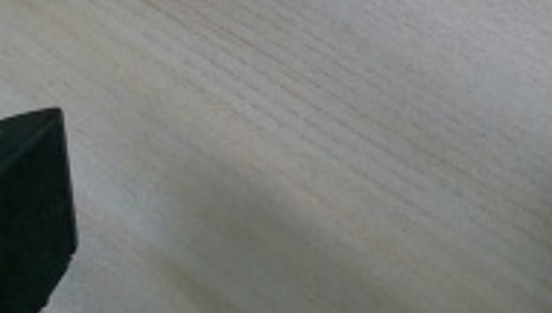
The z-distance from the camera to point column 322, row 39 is 11.4 cm.
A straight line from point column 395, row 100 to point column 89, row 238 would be 5.9 cm long.
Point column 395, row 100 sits 11.1 cm from the camera.
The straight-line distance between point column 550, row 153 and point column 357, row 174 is 3.3 cm.
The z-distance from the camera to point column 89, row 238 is 11.4 cm.
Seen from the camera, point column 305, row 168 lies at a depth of 11.1 cm.
